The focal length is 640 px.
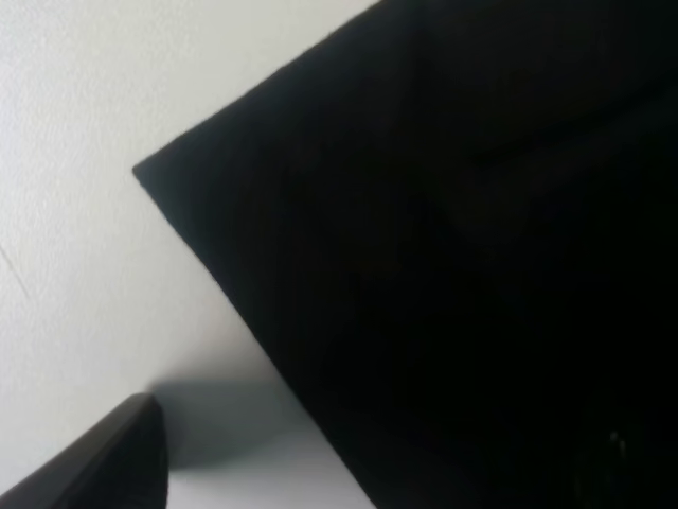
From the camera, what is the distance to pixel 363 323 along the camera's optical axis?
117 millimetres

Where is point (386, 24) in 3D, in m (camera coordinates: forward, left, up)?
(0.102, -0.007, 0.035)

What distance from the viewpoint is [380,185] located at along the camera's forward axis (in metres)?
0.109

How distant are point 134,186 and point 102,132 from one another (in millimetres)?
10

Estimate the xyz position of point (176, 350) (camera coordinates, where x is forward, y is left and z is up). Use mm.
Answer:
(122, 31, -19)

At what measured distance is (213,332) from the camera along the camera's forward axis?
0.121 m

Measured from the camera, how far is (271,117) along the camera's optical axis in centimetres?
10.5

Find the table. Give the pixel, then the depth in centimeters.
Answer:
[85, 212], 11.3 centimeters

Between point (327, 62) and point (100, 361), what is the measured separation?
7.0cm

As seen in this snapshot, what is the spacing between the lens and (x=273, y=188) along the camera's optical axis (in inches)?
4.27

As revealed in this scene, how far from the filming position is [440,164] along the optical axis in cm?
10.8

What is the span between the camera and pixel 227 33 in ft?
0.337

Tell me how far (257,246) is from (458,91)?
4.2 centimetres

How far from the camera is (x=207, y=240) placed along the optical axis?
11.1 cm

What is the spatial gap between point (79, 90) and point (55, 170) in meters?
0.014
